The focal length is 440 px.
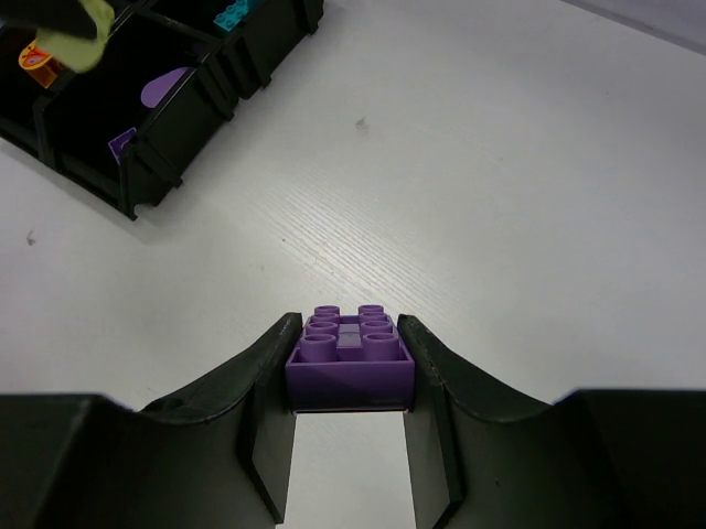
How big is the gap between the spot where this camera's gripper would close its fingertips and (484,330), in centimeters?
23.0

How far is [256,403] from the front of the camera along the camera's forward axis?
0.270ft

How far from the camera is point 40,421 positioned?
0.108 feet

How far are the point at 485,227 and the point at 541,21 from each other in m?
0.26

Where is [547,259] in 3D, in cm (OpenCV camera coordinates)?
(16.7, -0.3, 36.5)

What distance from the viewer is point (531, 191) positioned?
0.39 metres

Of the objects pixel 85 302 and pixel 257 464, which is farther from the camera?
pixel 85 302

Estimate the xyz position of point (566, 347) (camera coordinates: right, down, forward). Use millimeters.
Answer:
(169, 66, 337)

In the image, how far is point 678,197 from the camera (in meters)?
0.37

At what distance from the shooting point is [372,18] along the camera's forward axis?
498mm

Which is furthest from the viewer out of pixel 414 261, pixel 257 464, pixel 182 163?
pixel 182 163

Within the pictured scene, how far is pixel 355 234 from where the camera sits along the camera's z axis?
1.299 ft

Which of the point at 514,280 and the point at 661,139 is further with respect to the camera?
the point at 661,139

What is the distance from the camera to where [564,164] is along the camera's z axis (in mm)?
397

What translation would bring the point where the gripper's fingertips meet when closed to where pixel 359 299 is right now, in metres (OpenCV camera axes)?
(0.008, 0.010, 0.223)

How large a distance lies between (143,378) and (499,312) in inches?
11.94

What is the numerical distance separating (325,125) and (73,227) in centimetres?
27.8

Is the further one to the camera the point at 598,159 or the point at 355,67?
the point at 355,67

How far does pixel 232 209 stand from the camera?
422 mm

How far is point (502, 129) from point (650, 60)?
6.68 inches

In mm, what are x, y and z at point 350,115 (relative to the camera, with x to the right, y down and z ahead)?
(1, -153, 448)

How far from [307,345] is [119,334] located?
13.36 inches

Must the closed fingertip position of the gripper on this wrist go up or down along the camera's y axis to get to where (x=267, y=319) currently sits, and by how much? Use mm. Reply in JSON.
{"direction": "down", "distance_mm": 28}

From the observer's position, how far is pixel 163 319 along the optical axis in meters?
0.39

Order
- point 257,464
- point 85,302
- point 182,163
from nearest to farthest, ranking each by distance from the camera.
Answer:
point 257,464
point 85,302
point 182,163

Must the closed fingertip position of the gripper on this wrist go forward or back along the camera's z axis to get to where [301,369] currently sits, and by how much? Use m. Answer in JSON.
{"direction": "back", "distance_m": 0.044}

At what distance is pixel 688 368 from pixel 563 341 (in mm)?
89
